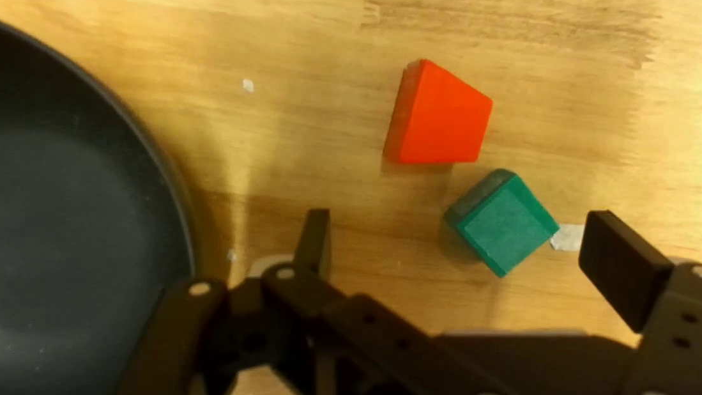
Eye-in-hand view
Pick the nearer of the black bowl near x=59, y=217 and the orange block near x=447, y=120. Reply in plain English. Should be the orange block.
